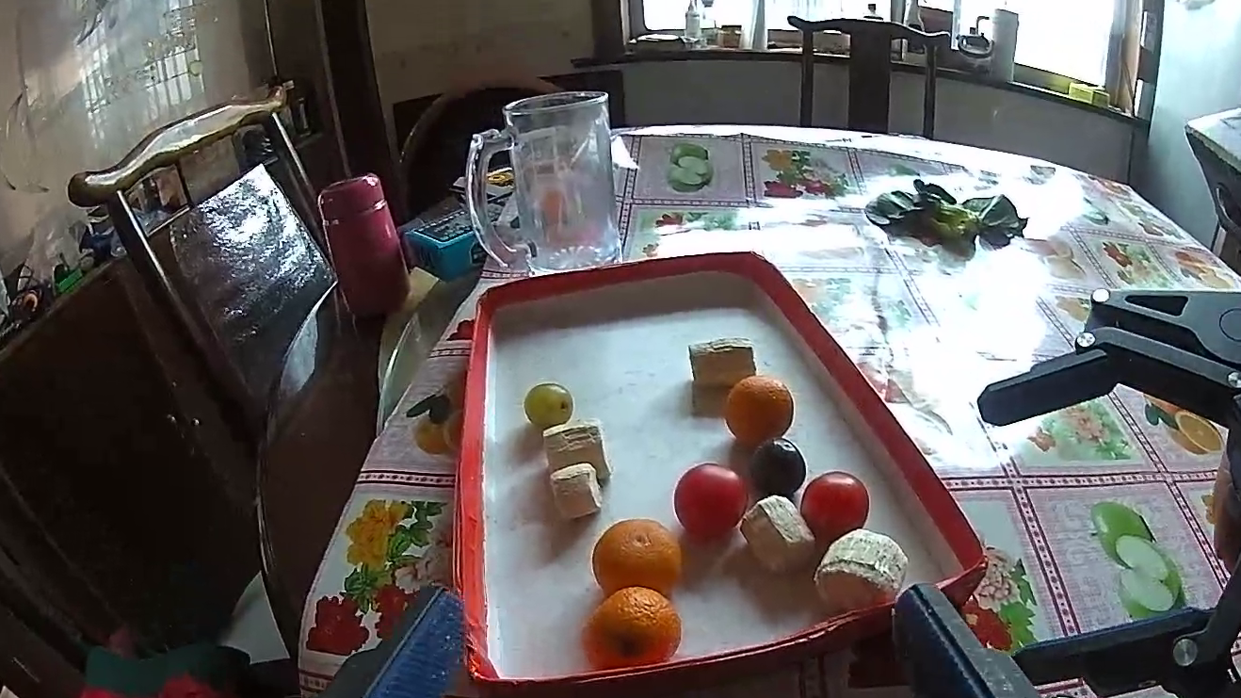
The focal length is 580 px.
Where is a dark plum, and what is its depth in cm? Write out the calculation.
Location: (776, 467)
Endpoints: (749, 470), (806, 470)
Apparent size = 806 - 749 = 57 px
Physical size ≈ 2.7 cm
Distance from the camera = focal length · physical size / apparent size = 580 · 2.7 / 57 = 27.5 cm
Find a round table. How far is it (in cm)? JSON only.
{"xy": [958, 353], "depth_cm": 36.5}
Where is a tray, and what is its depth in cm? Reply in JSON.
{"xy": [847, 440], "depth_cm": 30.1}
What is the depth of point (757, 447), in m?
0.299
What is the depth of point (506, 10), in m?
1.394
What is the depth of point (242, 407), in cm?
56.6
